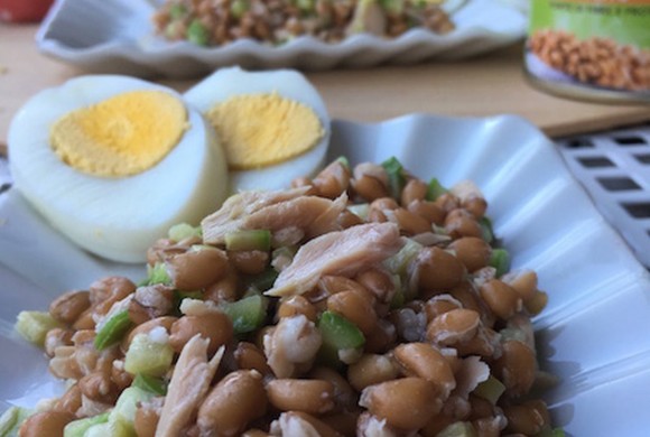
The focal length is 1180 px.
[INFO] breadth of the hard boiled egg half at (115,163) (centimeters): 4
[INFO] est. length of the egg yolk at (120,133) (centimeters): 3
